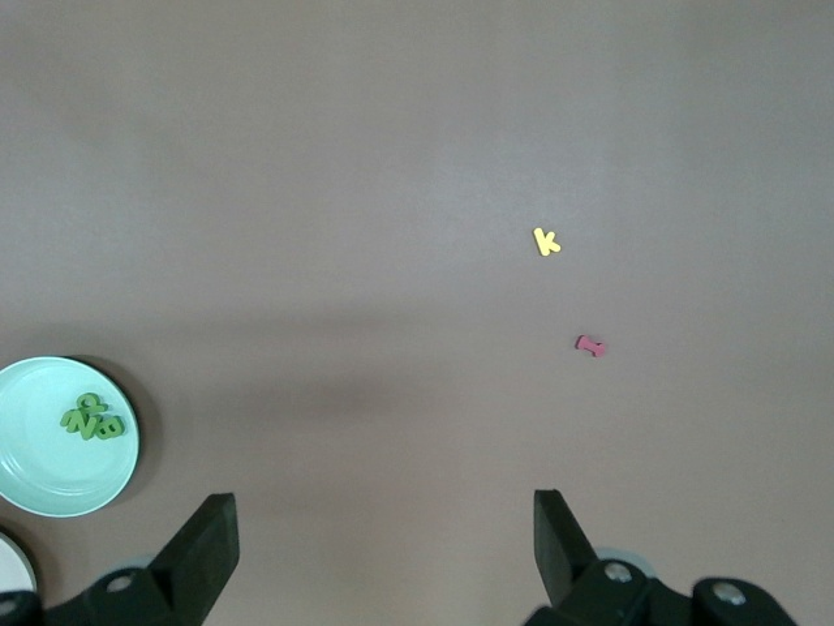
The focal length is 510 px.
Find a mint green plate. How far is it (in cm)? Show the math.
Pixel: (56, 475)
Edge pixels: (69, 359), (69, 515)
Apparent size = 515 - 359 = 156 px
Physical size ≈ 19.6 cm
Depth = focal length * physical size / apparent size = 510 * 19.6 / 156 = 64.1 cm
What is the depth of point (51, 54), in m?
0.57
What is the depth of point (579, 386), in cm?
61.2
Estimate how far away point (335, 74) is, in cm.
56.8
